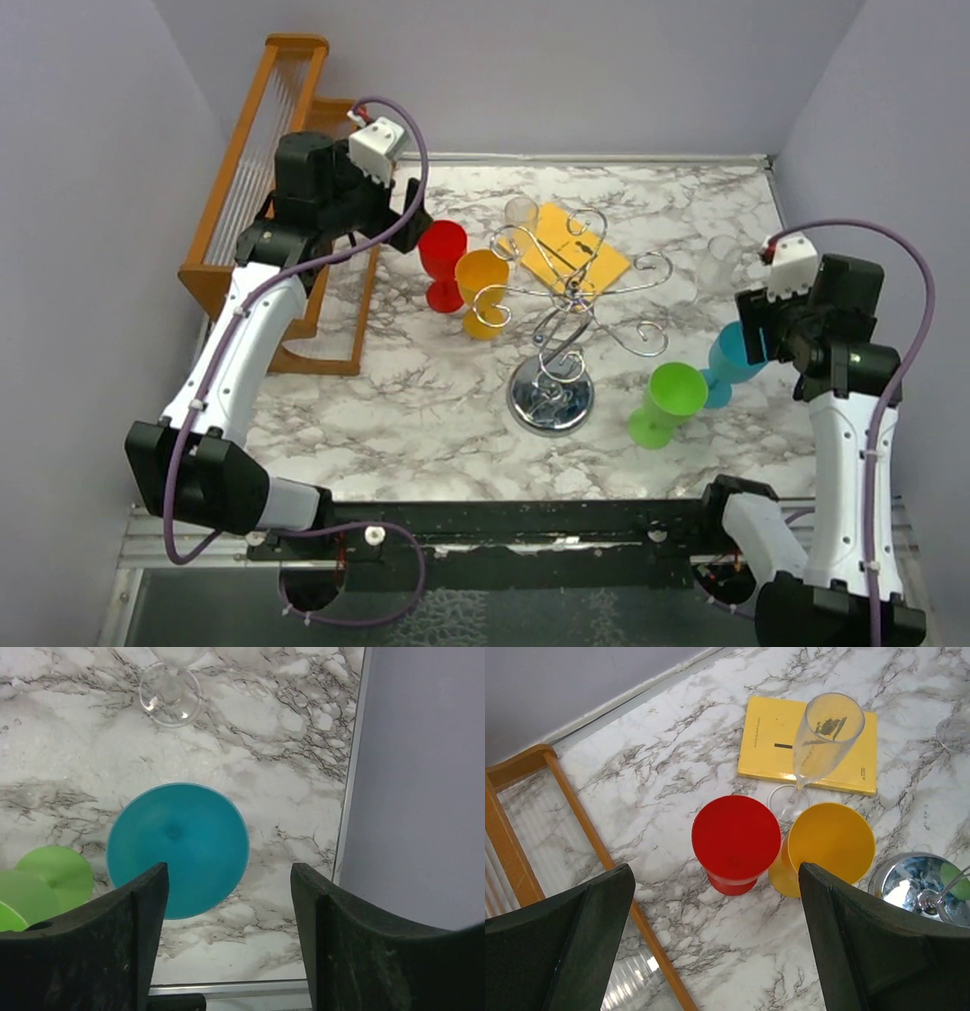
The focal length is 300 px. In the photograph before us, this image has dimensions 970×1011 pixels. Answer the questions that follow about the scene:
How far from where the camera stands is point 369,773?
39.9 cm

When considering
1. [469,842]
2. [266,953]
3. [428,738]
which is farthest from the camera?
[266,953]

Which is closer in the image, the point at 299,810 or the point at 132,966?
the point at 132,966

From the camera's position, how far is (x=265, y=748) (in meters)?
0.358

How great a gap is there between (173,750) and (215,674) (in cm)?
9.9

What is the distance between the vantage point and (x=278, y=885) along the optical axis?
0.380 meters

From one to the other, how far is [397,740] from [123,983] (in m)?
0.392

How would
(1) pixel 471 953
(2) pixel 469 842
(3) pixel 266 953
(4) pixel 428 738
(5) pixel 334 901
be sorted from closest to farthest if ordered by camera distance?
(1) pixel 471 953
(5) pixel 334 901
(2) pixel 469 842
(4) pixel 428 738
(3) pixel 266 953

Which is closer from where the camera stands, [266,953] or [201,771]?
[201,771]

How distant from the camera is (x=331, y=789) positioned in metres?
0.388

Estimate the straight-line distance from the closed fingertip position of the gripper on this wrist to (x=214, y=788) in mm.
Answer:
209

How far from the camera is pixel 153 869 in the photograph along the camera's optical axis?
13.2 centimetres

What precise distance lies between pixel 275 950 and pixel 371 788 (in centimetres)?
24.7

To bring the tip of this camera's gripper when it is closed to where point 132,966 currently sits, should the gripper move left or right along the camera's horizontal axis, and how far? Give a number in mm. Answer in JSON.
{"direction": "left", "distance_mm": 30}

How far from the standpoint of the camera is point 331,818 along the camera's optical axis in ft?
1.285

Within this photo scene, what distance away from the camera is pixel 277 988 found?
1.288ft

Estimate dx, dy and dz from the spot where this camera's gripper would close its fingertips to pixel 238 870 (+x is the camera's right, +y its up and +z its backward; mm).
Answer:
(3, -8, -42)

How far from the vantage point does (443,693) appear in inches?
12.59

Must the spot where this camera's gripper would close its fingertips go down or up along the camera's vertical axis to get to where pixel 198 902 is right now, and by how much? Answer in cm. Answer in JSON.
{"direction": "down", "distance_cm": 2.7}

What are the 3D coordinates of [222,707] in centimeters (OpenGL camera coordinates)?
(-2.5, 13.9, -33.9)

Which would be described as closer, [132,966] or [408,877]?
[132,966]

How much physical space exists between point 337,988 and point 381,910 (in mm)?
25

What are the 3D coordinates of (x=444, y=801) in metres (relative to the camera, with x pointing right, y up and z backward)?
(0.208, 0.030, -0.306)

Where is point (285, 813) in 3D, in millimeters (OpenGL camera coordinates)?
(52, 20, -373)

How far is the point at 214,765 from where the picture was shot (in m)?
0.343

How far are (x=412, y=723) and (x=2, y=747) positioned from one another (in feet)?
1.446

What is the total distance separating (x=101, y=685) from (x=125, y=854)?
0.216 m
